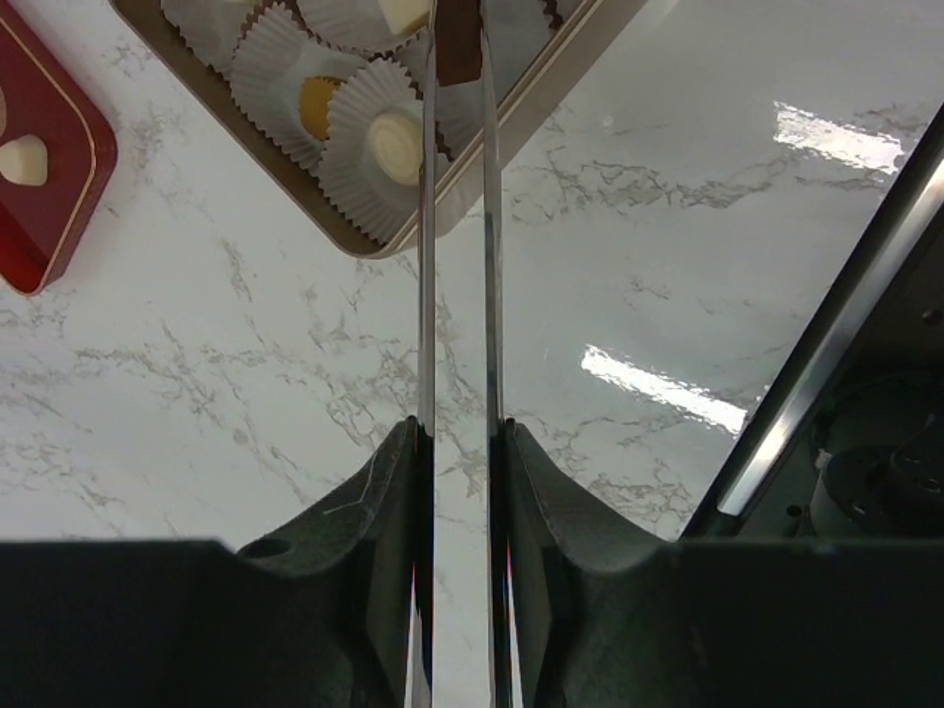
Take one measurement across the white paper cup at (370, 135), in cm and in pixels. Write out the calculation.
Real size ≈ 7.4 cm
Edges: (368, 234), (372, 62)
Size in pixels = sqrt((372 - 368)^2 + (234 - 62)^2) = 172 px
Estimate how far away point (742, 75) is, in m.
0.220
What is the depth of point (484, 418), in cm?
32.1
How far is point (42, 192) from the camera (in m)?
0.397
